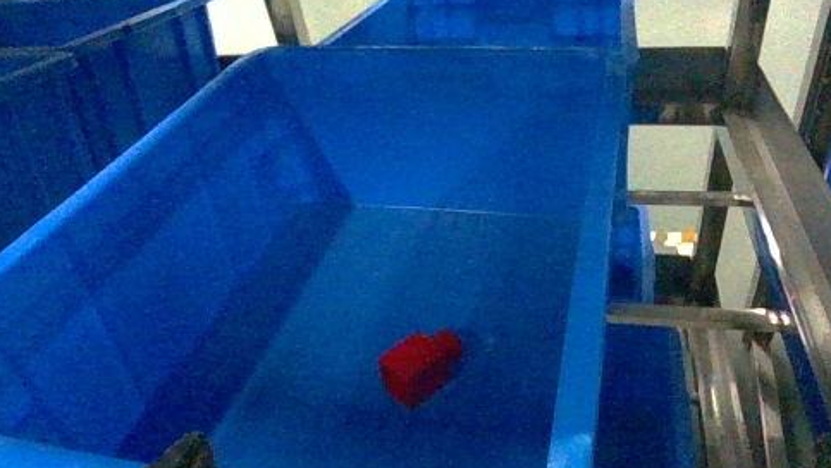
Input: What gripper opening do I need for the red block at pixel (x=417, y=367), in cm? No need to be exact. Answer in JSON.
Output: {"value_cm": 4}
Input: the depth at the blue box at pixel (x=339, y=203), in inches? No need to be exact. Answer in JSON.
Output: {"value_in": 27}
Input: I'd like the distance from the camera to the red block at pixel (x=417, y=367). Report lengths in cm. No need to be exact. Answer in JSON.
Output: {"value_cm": 47}
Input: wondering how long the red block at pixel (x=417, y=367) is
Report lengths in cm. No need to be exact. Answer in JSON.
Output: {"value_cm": 6}
